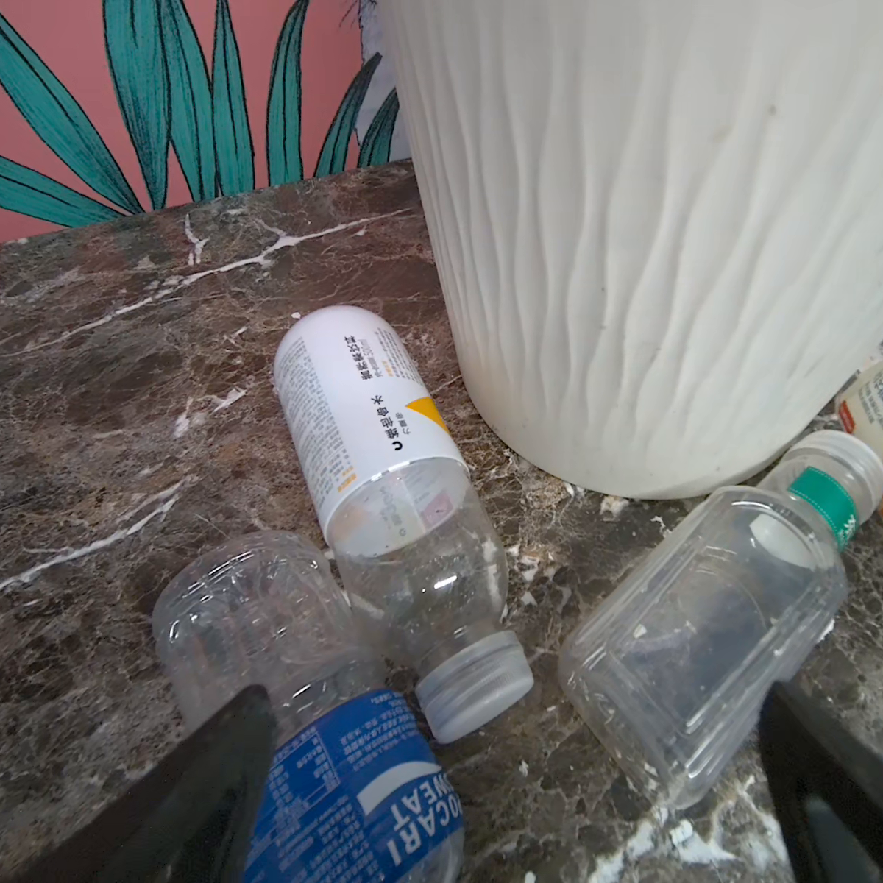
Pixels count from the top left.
Does the white-capped bottle at (410, 535) measure less than 4 cm from side to side?
Answer: No.
How big is the white-capped bottle at (410, 535) along its longest side (cm)?
Answer: Around 18.2 cm.
Is the white-capped bottle at (410, 535) farther from the camera than the blue Pocari bottle at (361, 807), or is it the other way around?
Answer: The white-capped bottle.
